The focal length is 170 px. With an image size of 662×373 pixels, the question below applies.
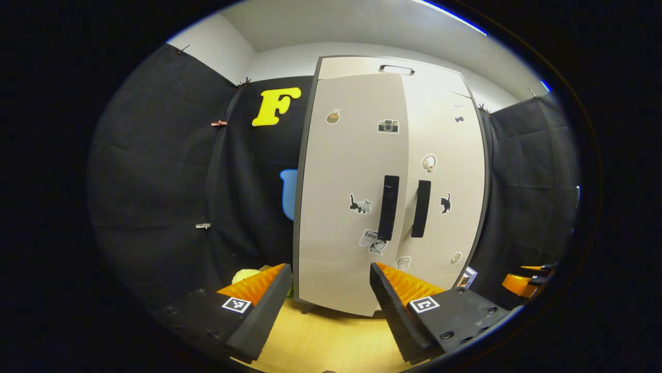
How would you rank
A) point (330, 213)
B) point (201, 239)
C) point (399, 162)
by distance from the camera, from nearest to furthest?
point (399, 162)
point (330, 213)
point (201, 239)

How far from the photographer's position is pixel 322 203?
15.51 inches

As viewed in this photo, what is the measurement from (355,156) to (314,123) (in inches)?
6.40

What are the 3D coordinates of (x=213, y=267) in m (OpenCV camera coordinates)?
(-0.778, 0.604, 0.774)

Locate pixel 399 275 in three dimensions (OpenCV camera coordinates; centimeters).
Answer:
(5.6, 8.1, 10.8)

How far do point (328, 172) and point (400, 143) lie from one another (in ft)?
0.600

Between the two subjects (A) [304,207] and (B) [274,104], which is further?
(B) [274,104]

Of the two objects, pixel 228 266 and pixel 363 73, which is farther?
pixel 228 266

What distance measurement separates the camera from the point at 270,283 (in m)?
0.100

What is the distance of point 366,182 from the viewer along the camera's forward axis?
0.348 m

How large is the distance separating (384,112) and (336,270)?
1.479ft

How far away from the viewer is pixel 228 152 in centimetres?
85.5

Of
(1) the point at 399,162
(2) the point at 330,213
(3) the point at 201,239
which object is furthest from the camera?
(3) the point at 201,239

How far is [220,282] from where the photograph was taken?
79.0 centimetres

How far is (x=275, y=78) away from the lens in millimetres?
870

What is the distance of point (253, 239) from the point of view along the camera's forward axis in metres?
0.850

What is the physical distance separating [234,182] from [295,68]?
3.168 feet

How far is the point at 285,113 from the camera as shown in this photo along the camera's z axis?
847 mm

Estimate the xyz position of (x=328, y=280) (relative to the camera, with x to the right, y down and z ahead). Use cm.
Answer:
(-0.3, 28.5, 38.2)

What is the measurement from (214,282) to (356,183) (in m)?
1.205

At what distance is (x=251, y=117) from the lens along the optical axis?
0.873m

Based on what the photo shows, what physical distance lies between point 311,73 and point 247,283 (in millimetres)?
1195

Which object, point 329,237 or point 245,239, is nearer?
point 329,237
